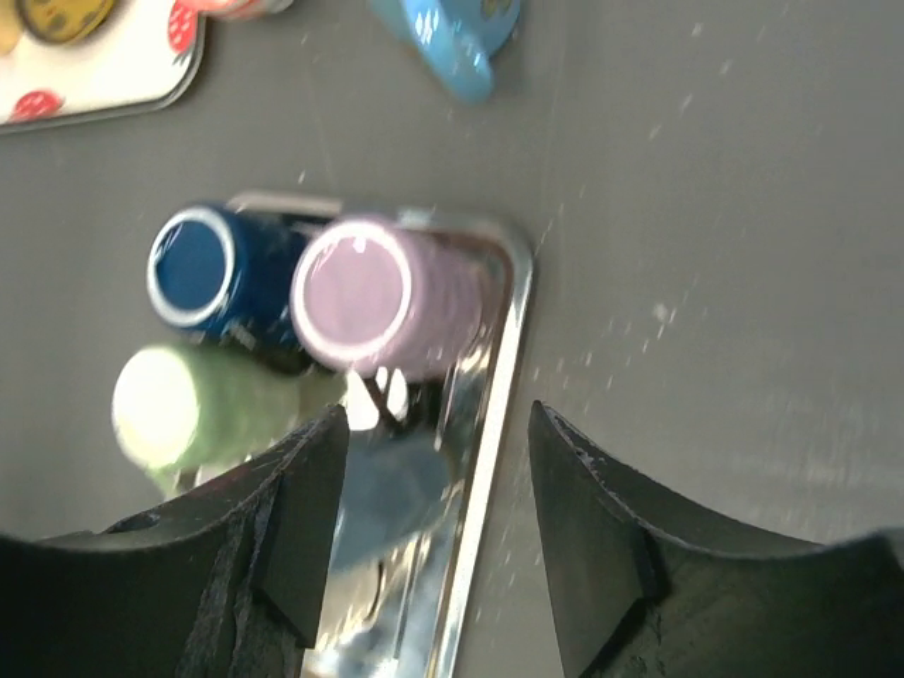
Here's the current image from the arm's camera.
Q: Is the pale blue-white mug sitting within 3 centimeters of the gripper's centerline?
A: Yes
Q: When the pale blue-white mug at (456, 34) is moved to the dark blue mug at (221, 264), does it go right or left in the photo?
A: Left
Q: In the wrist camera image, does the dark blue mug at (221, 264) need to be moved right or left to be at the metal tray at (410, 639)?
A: Right
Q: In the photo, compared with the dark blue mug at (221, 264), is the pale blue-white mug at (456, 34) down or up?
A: Up
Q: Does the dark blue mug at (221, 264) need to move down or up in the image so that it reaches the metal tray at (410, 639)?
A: Down
